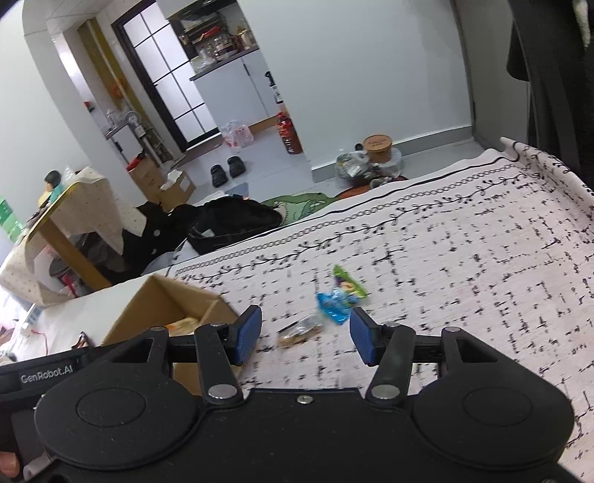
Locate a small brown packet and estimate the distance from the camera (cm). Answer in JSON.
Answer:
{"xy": [301, 333], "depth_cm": 29.9}

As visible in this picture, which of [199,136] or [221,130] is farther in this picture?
[199,136]

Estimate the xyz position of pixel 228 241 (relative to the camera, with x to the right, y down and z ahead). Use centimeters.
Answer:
(-29.4, -1.4, 104.0)

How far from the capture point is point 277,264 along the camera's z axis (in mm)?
420

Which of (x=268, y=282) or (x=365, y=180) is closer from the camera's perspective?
(x=268, y=282)

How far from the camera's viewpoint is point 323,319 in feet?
1.044

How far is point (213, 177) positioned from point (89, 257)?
3.300 ft

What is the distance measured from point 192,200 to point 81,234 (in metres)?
0.894

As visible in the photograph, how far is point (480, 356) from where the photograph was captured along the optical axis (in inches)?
2.71

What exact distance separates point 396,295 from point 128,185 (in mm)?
1836

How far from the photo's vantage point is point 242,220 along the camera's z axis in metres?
1.132

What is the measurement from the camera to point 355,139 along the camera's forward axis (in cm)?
130.7

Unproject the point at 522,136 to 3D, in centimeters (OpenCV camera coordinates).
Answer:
(88.7, -44.2, 80.0)

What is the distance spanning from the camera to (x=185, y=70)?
2337mm

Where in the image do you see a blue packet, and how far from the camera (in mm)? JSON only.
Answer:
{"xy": [334, 303], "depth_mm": 302}

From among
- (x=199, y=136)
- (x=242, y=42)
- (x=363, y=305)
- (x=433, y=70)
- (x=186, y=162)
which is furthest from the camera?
(x=199, y=136)

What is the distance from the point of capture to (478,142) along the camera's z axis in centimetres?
118.3

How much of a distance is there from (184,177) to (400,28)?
170.8cm

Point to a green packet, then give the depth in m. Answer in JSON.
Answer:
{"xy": [349, 282], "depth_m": 0.309}

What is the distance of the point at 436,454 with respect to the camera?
0.117 feet
